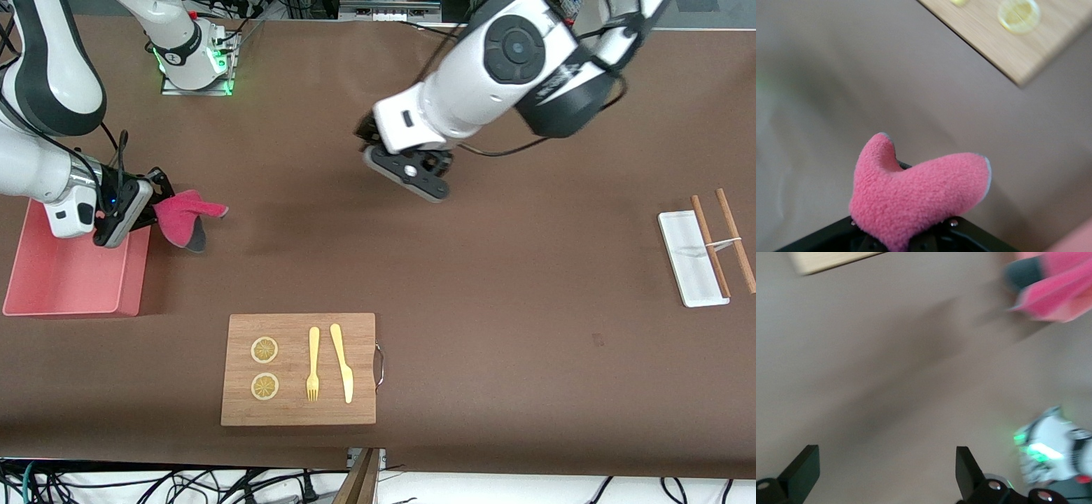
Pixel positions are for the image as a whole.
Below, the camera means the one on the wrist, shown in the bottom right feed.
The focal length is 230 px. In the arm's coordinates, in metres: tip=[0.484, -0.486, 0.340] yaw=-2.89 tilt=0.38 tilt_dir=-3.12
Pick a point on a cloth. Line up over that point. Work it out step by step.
Cloth: at (1063, 289)
Going straight down, the gripper lands at: (837, 367)
Error right in the picture: about 0.314 m
Error up in the picture: about 0.135 m
Picture right, in the arm's axes = (cos(yaw), sin(yaw)) = (cos(-2.89), sin(-2.89)) = (-0.969, -0.249)
Picture up, in the arm's axes = (-sin(yaw), cos(yaw)) = (0.249, -0.969)
Move = error right * picture right + error up * picture up = 0.314 * (-0.969, -0.249) + 0.135 * (0.249, -0.969) = (-0.271, -0.209) m
New position = tip + move = (0.484, -0.486) + (-0.271, -0.209) = (0.213, -0.695) m
Distance to move = sqrt((-0.271)^2 + (-0.209)^2) = 0.342 m
Already lined up (within 0.02 m)? 0.342 >= 0.02, so no
